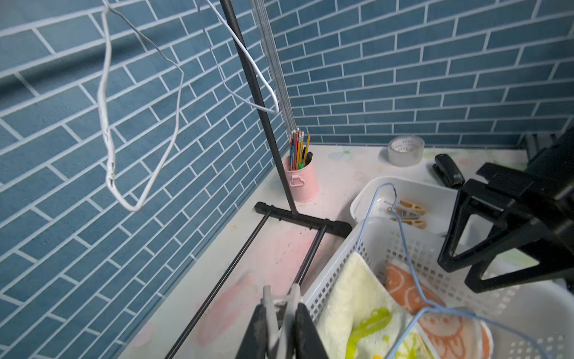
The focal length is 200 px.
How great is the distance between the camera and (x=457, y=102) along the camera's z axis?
0.570 metres

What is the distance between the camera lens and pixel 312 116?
846 mm

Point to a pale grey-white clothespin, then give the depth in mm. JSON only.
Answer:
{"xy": [267, 301], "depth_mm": 96}

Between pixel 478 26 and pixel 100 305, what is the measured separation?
3.396ft

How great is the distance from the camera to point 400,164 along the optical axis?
0.603 metres

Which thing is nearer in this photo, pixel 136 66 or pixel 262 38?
pixel 136 66

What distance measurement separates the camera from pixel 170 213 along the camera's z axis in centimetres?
54.2

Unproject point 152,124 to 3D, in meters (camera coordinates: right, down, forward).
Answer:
(-0.307, -0.153, 0.483)

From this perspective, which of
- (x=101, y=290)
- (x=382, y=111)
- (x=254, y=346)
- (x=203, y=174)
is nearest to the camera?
(x=254, y=346)

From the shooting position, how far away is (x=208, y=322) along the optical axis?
45.1 cm

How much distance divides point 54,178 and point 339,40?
0.767 m

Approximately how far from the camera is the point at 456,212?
0.205 m

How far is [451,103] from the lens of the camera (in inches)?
22.77

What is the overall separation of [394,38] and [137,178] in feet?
2.456

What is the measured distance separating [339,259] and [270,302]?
0.281 metres

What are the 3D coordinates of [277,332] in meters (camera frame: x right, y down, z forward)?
(-0.001, 0.053, 0.082)

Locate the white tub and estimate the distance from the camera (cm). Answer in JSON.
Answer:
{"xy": [366, 199], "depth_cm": 49.8}

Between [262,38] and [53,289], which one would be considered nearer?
[53,289]

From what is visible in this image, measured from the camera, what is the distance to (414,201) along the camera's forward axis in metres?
0.486
